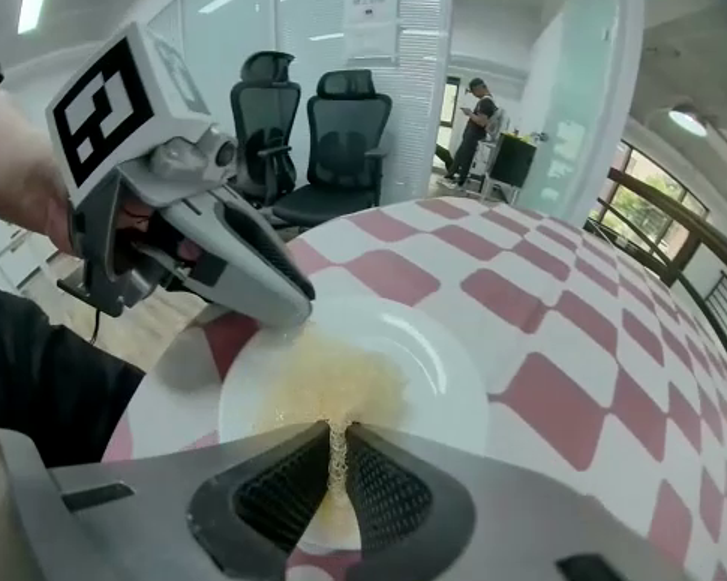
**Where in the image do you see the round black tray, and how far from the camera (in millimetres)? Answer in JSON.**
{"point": null, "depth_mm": null}

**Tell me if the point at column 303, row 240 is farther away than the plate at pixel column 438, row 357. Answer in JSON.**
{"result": true}

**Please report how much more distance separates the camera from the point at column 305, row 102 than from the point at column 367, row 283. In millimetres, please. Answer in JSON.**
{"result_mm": 1057}

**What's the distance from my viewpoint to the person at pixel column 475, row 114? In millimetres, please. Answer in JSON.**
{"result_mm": 2425}

